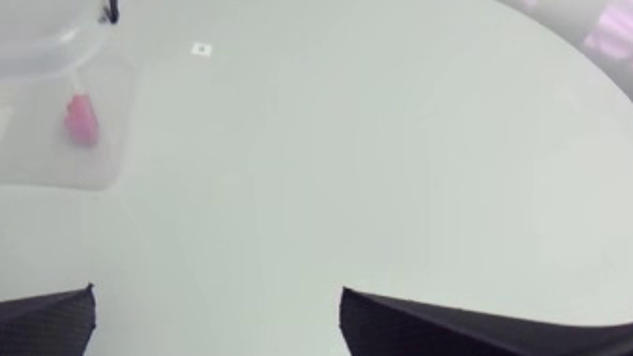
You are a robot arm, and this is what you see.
Operator: Which object lies further away from the lens, the point at (529, 51) or the point at (388, 306)? Answer in a sentence.
Robot: Given the point at (529, 51) and the point at (388, 306), the farther one from the lens is the point at (529, 51).
Operator: Which of these two is further from the camera: the point at (298, 272), the point at (345, 34)? Answer in a sentence.
Robot: Of the pair the point at (298, 272) and the point at (345, 34), the one farther out is the point at (345, 34).
Operator: which is deeper the point at (58, 169) or the point at (193, 115)
Answer in a sentence.
Robot: Depth comparison of the point at (58, 169) and the point at (193, 115): the farther is the point at (193, 115).
Operator: The point at (193, 115) from the point at (529, 51), distance in mm? Answer in a sentence.
Robot: The actual distance between the point at (193, 115) and the point at (529, 51) is close to 442 millimetres.
Operator: Tell me if the point at (279, 351) is nearer to the camera than 500 millimetres.
Robot: Yes.
Operator: Distance, the point at (279, 351) to the point at (298, 272) in mm? Answer in a sentence.
Robot: The point at (279, 351) and the point at (298, 272) are 60 millimetres apart.
